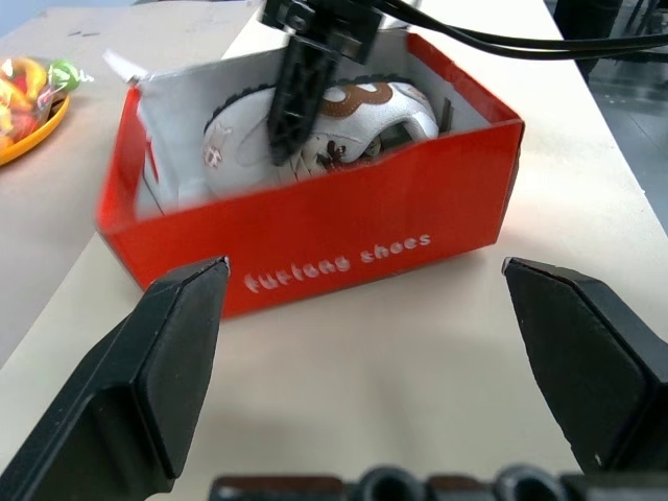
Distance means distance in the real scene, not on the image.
From point (54, 289), how far is point (624, 408)?
30.3cm
What's the range from the camera to point (602, 310)?
7.0cm
How far is point (54, 289) from me, looking through this camera?
26.5cm
Of the two, point (331, 49) and point (241, 98), which one is farther back?
point (241, 98)
Does point (624, 408) lie beyond 10cm of the camera? Return a boolean.
false
Ranking point (82, 259) and point (461, 118) by distance from the camera, which comes out farther?
point (82, 259)
